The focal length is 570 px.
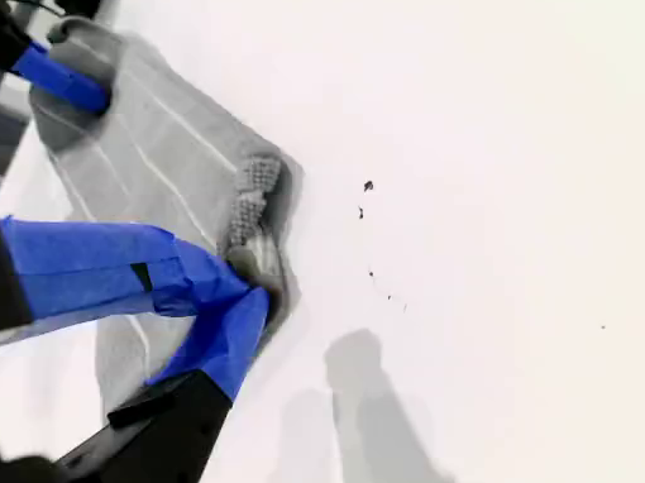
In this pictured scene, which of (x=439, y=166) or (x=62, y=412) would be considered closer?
(x=439, y=166)

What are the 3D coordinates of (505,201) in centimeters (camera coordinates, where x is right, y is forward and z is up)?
(4.2, 13.2, 0.9)

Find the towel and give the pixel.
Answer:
(152, 153)

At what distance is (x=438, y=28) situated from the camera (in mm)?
162

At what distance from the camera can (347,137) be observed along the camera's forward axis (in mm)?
178

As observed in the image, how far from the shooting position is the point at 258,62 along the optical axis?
9.25 inches

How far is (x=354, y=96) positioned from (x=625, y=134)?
8.6 centimetres

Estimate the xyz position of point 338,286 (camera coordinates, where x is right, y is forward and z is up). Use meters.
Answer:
(0.004, 0.162, -0.013)

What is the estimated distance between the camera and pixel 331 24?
202 millimetres

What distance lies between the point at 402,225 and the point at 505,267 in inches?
1.27

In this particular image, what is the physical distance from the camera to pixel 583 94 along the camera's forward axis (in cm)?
12.5

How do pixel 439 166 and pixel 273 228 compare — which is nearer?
pixel 439 166

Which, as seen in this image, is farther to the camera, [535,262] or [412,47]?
[412,47]

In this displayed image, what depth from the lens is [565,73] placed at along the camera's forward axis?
12.9cm

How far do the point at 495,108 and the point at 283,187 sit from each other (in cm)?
8.0

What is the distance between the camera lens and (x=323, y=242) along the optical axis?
172 mm

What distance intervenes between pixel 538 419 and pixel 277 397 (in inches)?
3.08

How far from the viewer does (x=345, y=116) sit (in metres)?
0.182
